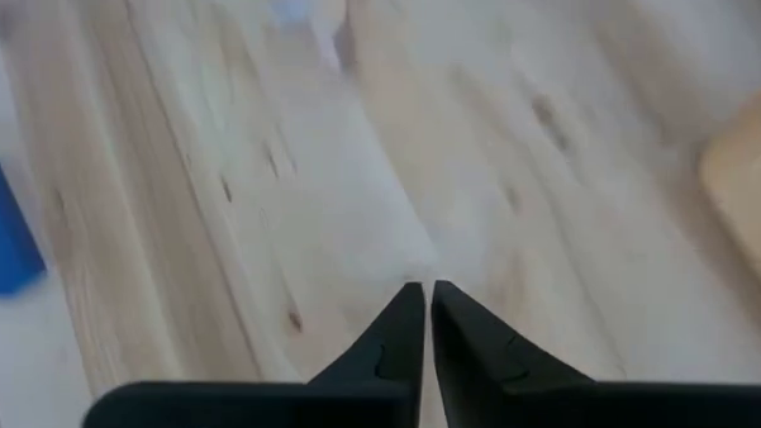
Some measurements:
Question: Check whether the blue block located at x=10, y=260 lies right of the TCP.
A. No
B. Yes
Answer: A

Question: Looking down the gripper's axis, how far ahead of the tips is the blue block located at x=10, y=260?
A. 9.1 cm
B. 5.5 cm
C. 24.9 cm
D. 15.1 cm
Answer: A

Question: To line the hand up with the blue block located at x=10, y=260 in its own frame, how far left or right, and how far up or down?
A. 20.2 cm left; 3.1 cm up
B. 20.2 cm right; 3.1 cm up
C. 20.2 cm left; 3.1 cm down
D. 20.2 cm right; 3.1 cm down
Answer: C

